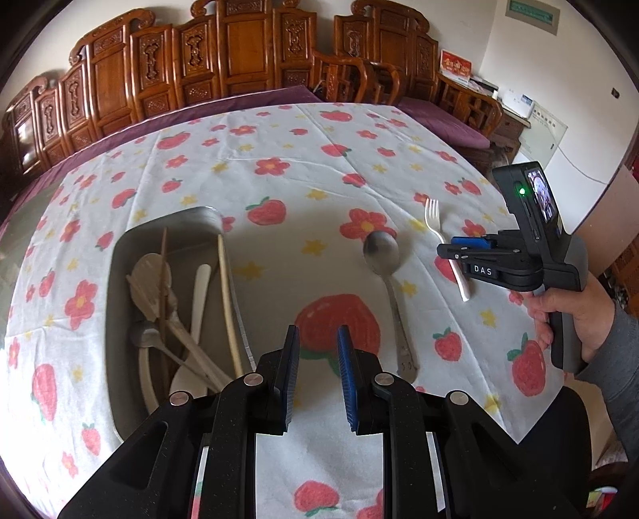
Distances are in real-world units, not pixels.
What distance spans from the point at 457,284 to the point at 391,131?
40.9cm

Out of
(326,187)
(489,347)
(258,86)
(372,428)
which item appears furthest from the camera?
(258,86)

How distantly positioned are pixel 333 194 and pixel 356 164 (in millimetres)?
101

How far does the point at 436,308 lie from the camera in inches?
9.49

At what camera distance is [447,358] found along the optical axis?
0.210 m

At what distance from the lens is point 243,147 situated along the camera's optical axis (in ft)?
1.276

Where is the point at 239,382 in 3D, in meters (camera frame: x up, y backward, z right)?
(-0.038, -0.076, -0.027)

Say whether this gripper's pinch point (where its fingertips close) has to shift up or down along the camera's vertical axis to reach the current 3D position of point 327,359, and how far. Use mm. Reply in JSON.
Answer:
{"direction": "down", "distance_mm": 41}

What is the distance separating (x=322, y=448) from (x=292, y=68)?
4.493ft

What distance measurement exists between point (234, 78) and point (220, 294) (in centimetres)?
117.4

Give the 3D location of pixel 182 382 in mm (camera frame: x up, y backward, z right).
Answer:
(-90, -163, -111)

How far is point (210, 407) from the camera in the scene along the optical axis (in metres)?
0.069

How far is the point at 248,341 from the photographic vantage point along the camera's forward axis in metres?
0.206

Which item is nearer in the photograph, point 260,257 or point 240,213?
point 260,257

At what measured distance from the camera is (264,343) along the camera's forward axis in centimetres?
20.7

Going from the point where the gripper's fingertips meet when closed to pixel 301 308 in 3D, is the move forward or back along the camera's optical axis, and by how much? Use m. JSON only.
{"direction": "forward", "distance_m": 0.099}

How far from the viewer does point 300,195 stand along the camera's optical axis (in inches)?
12.60

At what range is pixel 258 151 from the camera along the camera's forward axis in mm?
382

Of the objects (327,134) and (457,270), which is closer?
(457,270)

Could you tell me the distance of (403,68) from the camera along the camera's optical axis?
1006mm

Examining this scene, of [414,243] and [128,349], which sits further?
[414,243]

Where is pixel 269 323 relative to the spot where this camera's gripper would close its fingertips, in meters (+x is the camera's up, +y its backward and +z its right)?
(-0.013, -0.087, -0.045)

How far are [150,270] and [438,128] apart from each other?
1064 mm

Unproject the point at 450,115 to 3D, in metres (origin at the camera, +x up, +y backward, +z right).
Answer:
(0.861, -1.007, 0.726)

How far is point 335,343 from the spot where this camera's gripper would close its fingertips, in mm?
89

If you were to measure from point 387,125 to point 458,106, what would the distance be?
101.2 cm

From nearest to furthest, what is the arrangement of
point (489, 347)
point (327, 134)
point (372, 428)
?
point (372, 428), point (489, 347), point (327, 134)
